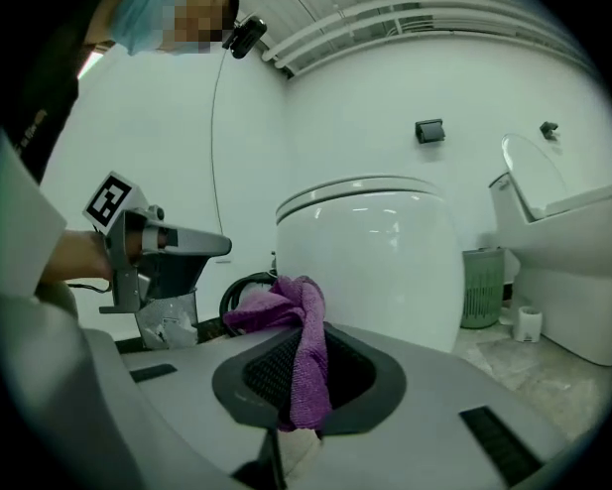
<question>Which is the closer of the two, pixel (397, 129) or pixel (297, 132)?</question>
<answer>Pixel (397, 129)</answer>
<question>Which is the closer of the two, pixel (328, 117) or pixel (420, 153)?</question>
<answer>Pixel (420, 153)</answer>
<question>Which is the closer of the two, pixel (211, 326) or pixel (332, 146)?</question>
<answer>Pixel (211, 326)</answer>
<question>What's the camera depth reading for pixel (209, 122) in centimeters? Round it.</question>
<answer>66 centimetres</answer>
